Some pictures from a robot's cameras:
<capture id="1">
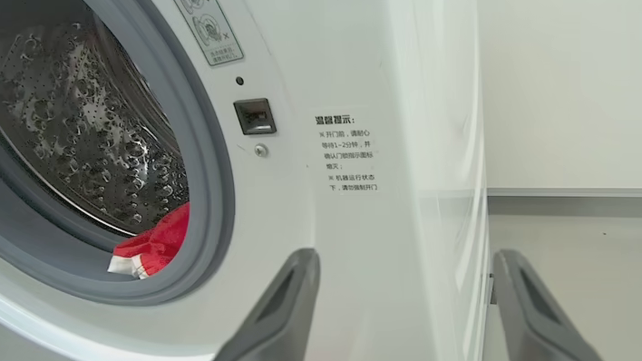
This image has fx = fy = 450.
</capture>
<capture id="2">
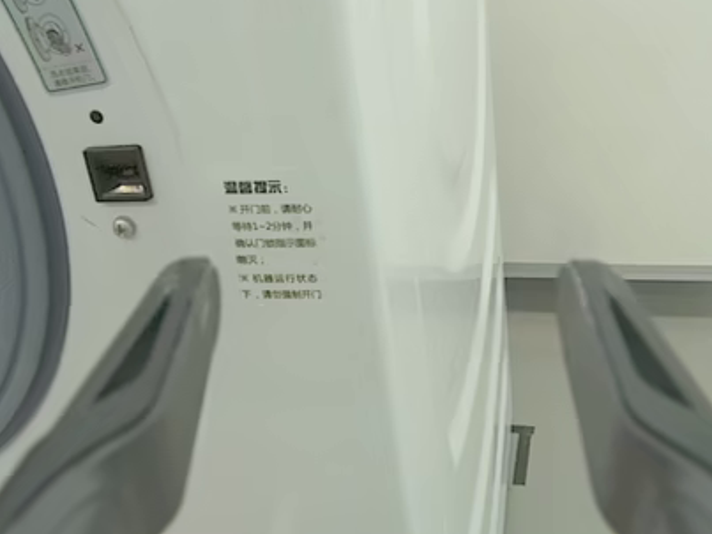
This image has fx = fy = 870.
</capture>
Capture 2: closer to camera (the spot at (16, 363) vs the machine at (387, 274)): The machine at (387, 274)
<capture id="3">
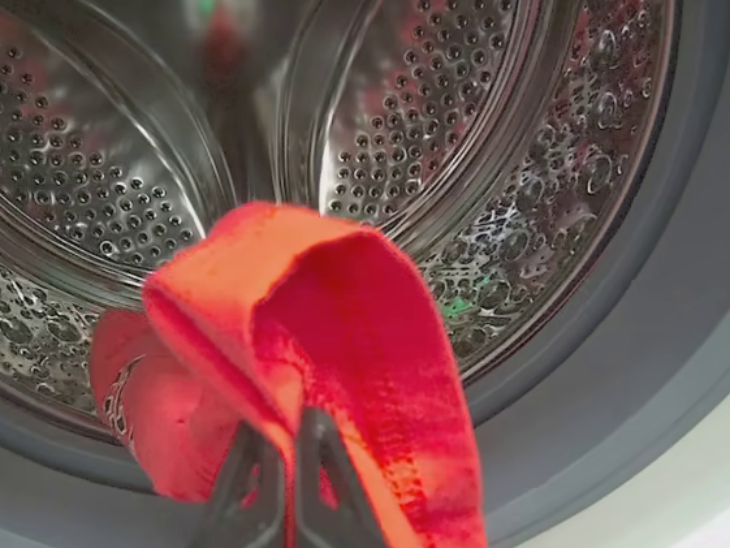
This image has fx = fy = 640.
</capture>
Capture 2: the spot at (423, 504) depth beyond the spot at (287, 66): 9 cm
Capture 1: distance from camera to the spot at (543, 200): 103 cm
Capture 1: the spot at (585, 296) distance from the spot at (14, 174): 83 cm
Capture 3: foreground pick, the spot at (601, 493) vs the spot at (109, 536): The spot at (109, 536)
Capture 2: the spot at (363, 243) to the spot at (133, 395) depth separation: 21 cm
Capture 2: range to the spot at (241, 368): 33 cm
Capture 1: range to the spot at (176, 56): 30 cm
